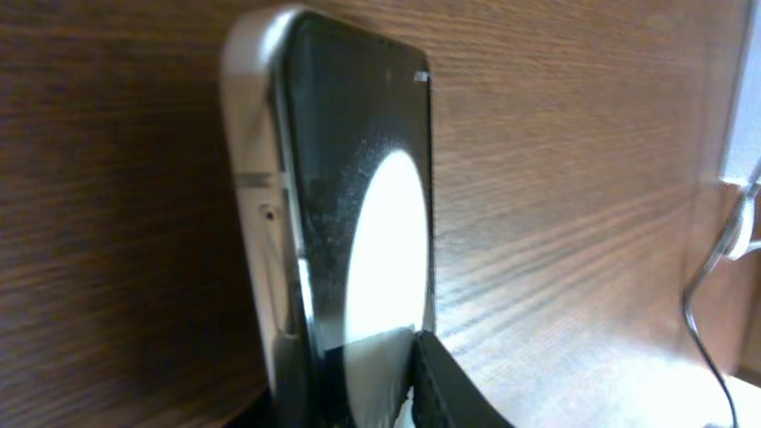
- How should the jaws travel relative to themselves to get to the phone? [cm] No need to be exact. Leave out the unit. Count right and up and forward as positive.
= -1, 6, 0
